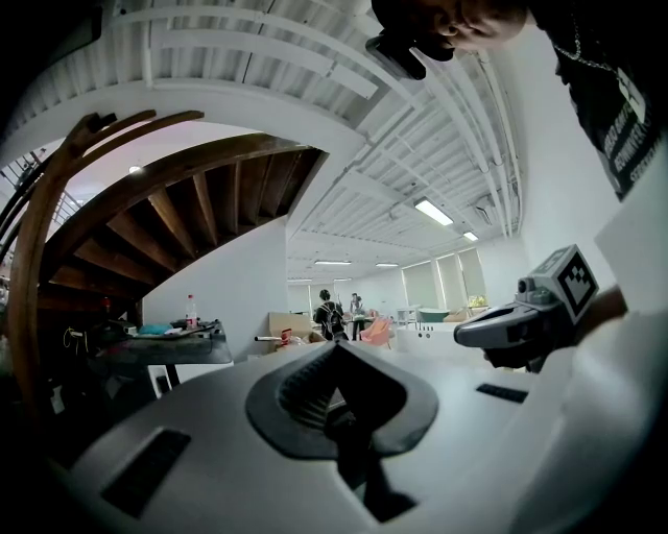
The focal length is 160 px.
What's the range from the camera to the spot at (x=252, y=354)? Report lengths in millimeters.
1608 millimeters.
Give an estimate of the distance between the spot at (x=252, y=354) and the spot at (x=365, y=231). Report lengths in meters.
3.052 meters.
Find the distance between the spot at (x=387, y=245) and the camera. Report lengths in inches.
174.5 inches.
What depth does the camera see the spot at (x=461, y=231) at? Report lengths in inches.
137.0 inches.
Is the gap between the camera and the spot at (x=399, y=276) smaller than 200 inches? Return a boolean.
False
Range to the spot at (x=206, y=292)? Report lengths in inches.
57.7 inches.
